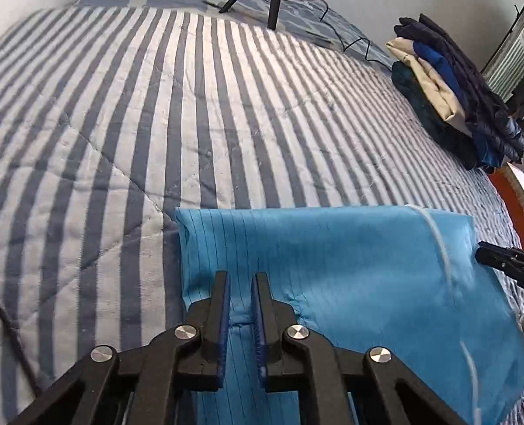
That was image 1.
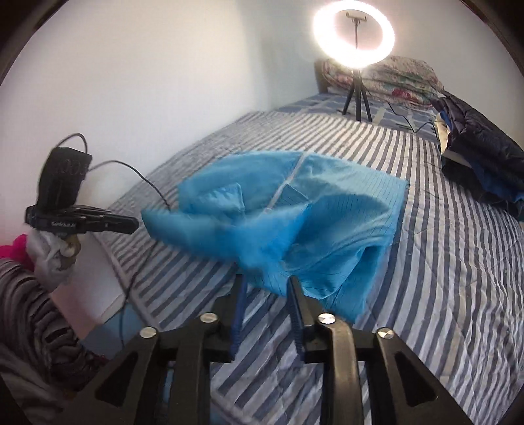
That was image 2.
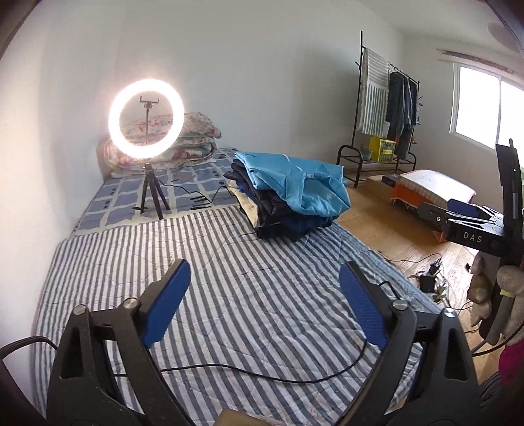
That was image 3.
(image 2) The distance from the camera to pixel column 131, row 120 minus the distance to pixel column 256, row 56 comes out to -23.8 centimeters.
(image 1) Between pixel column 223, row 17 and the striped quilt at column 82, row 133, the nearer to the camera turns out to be the striped quilt at column 82, row 133.
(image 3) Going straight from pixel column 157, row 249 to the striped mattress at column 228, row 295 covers 26.9 centimeters.
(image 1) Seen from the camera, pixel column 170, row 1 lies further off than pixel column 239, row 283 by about 30.3 centimeters.
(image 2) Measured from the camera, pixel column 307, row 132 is 53.0 centimeters away.
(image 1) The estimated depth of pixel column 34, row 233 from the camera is 11.5 centimeters.
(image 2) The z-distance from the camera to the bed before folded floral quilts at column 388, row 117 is 65.6 centimeters.
